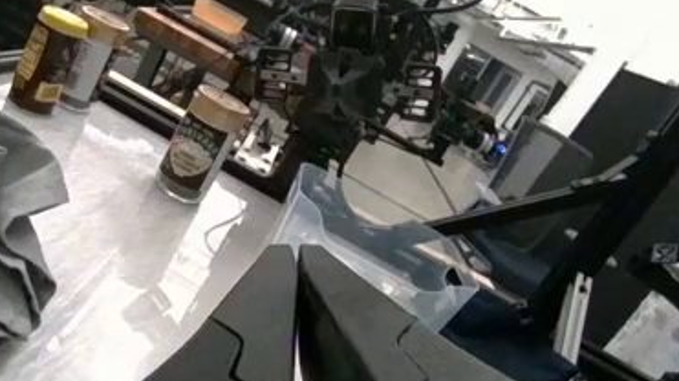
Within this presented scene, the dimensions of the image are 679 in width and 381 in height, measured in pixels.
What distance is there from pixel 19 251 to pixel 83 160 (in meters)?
0.259

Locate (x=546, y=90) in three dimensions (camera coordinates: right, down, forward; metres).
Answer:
(1.603, -0.794, 4.963)

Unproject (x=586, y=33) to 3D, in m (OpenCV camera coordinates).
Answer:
(1.874, -1.213, 4.871)

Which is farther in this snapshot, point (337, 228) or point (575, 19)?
point (575, 19)

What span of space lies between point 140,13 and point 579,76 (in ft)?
13.034

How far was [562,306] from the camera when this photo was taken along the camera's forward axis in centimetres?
78.7

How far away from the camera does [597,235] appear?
0.780 m

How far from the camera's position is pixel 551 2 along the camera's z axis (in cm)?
483.3

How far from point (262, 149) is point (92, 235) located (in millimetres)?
433

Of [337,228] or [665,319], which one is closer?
[337,228]

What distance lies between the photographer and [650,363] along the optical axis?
2953 mm

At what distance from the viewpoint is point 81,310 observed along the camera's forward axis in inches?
14.27

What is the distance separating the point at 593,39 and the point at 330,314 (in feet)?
17.288

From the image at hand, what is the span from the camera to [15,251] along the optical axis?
0.307 m

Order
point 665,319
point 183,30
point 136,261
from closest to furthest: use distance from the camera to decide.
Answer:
point 136,261, point 183,30, point 665,319

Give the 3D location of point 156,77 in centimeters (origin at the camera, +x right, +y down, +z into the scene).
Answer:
(-62.0, -38.1, 193.0)

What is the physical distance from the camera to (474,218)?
77.4 centimetres

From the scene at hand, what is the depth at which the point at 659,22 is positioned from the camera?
463.2cm

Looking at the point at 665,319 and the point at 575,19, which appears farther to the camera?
the point at 575,19

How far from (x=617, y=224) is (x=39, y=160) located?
2.211 feet

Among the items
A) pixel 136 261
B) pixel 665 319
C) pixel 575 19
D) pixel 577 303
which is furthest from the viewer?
pixel 575 19

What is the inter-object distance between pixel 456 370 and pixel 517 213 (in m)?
0.732

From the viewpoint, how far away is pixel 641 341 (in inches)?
119.15
